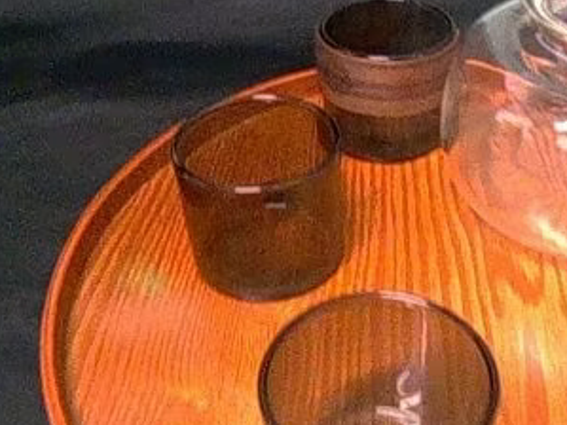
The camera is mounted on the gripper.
Looking at the darker cup at pixel <256, 158>, how wide is it? Tell me briefly.
Maybe 6.1 cm.

Okay, and how long is the darker cup at pixel <256, 158>? Answer in a sentence.
It comes to about 8.6 cm.

Tell me the distance between the camera and the darker cup at pixel <256, 158>. Answer in a sentence.
I'd say 33.5 cm.

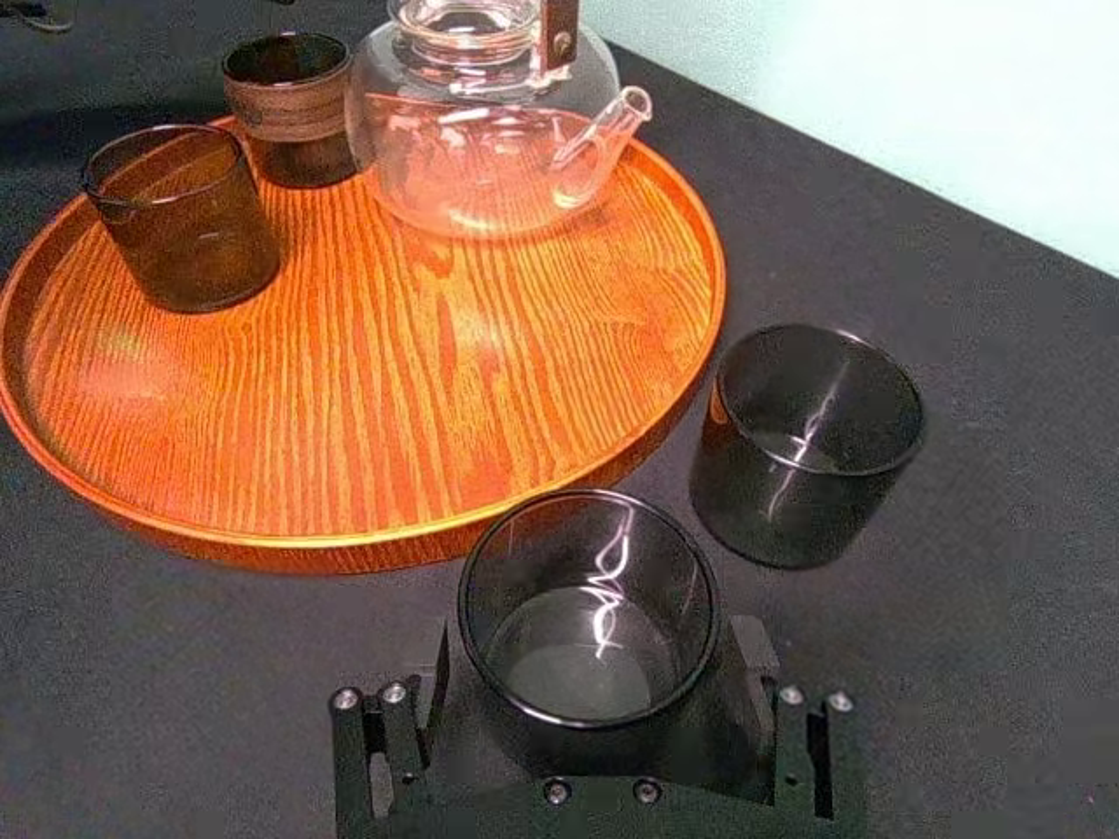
Tell me the distance between the camera and the darker cup at pixel <222, 254>. Answer in a sentence.
I'd say 30.4 cm.

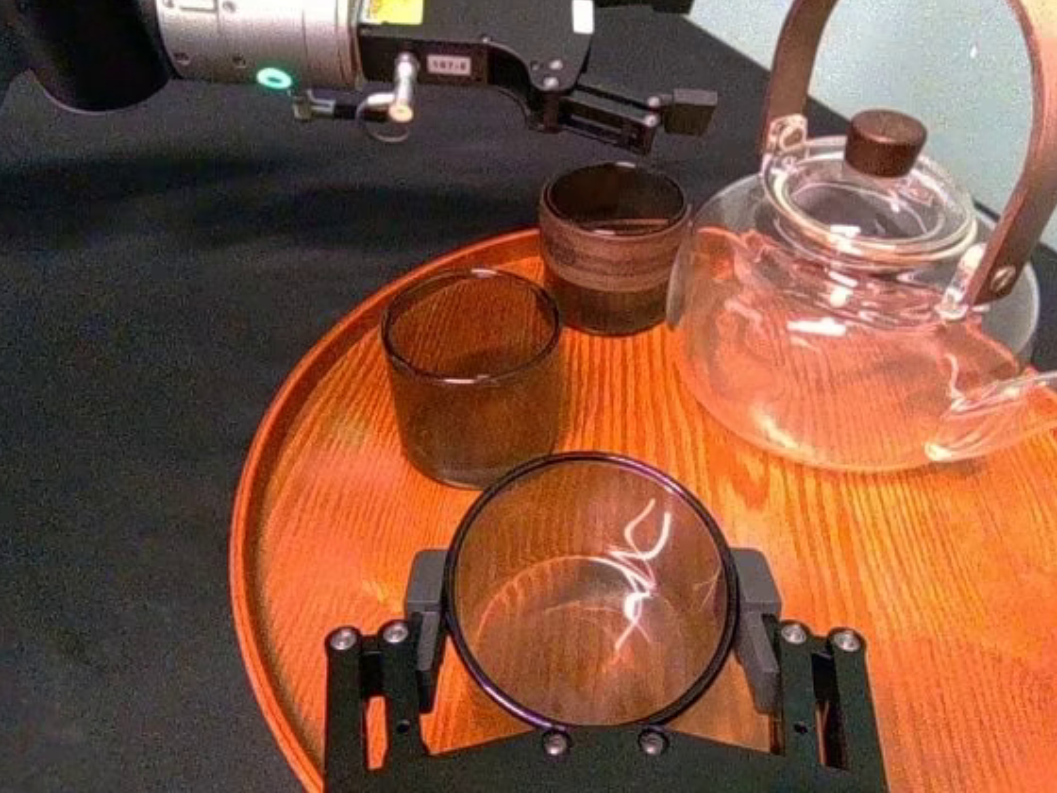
Tell me the distance between the camera and the darker cup at pixel <469, 335>. Answer in a sentence.
I'd say 31.8 cm.

